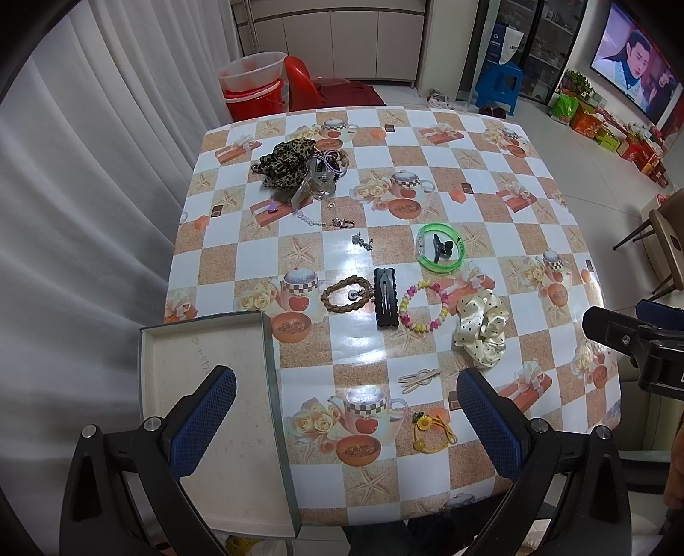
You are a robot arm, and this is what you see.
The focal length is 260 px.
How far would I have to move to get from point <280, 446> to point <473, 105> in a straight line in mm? About 2166 millimetres.
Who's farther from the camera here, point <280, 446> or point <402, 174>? Point <402, 174>.
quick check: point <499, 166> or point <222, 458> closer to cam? Point <222, 458>.
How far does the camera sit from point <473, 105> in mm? About 1403 millimetres.
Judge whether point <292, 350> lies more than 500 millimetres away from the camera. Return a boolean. False
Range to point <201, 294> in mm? About 357 millimetres.
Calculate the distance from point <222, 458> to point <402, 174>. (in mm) About 518 millimetres.
